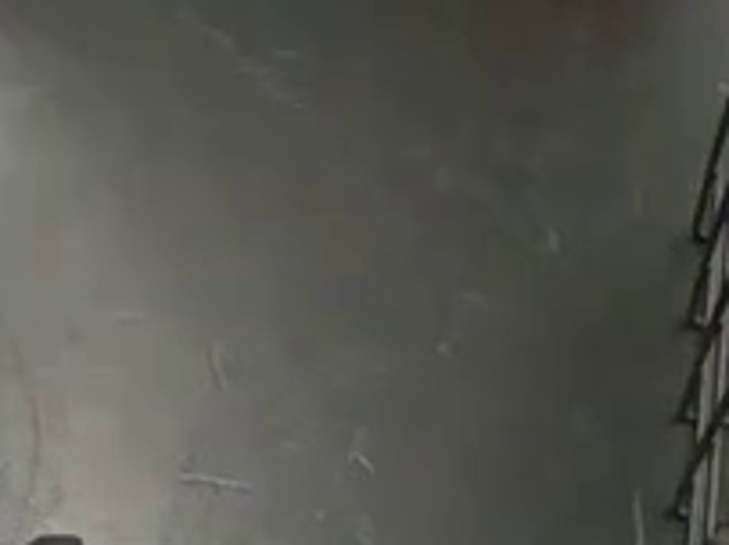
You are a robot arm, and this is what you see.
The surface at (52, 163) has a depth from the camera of 32.5 cm.
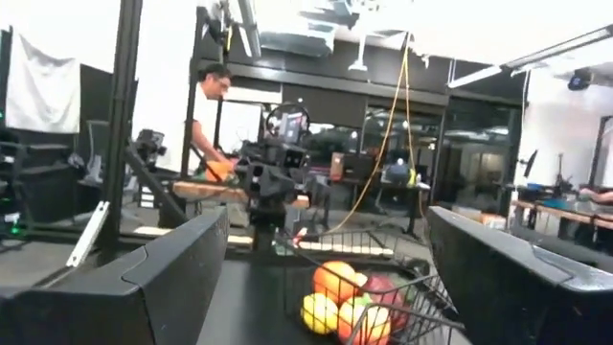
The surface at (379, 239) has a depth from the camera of 414.5 cm.
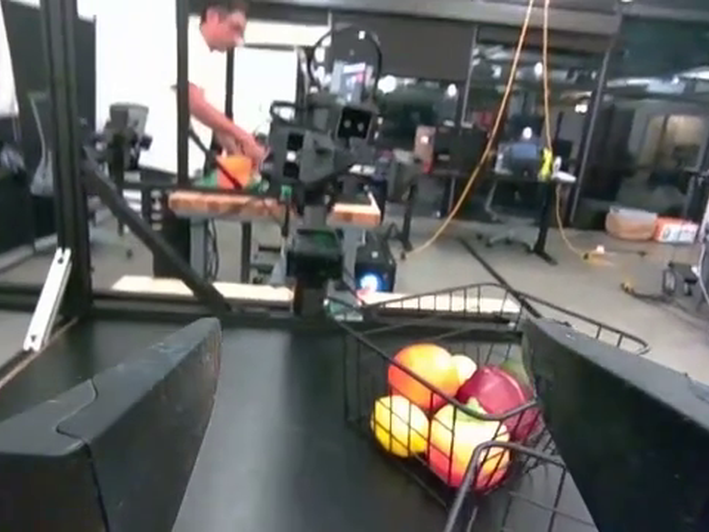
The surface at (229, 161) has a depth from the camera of 192.2 cm.
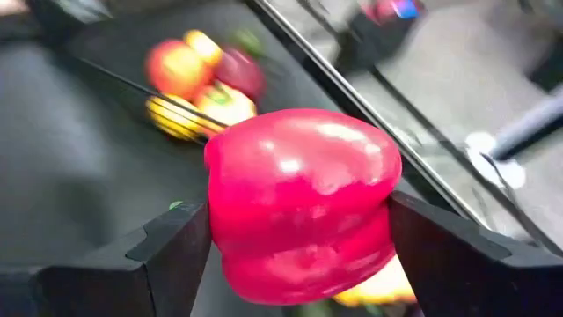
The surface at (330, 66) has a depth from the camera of 54.1 cm.
